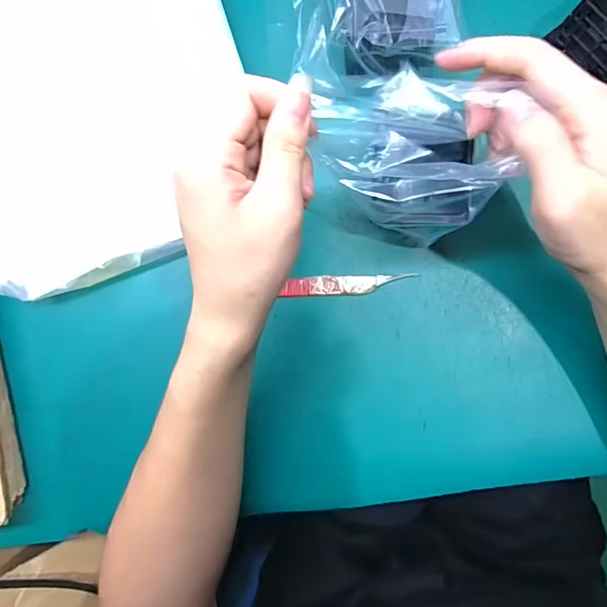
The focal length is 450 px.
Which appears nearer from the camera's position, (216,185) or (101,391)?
(216,185)

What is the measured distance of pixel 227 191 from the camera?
201 millimetres

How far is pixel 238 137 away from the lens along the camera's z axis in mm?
203

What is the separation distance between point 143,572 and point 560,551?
12.75 inches

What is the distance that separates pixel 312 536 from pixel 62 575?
0.21 meters

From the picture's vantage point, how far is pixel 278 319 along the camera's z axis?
35.0 cm

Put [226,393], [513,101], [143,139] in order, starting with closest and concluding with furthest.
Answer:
[513,101] → [226,393] → [143,139]

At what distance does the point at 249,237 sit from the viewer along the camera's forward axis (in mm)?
203

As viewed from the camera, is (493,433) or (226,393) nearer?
(226,393)

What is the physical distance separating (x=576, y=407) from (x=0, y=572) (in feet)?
1.52

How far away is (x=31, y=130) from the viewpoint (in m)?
0.37

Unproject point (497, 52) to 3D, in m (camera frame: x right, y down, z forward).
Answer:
(0.092, -0.118, 0.197)

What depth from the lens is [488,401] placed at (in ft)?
1.11

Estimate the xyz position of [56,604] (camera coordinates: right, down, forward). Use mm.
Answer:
(-202, 247, 408)

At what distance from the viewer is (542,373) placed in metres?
0.33

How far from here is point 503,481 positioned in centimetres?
34.1

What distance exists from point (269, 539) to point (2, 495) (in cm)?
21.3

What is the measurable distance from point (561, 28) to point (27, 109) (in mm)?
416

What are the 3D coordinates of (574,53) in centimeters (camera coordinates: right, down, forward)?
(19.6, -18.0, 30.0)

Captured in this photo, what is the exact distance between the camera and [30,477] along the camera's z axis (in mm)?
380

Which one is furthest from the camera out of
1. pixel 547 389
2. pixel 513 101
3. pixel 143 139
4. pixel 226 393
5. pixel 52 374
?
pixel 143 139

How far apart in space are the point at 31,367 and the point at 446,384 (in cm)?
32.5

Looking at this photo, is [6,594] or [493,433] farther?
[6,594]
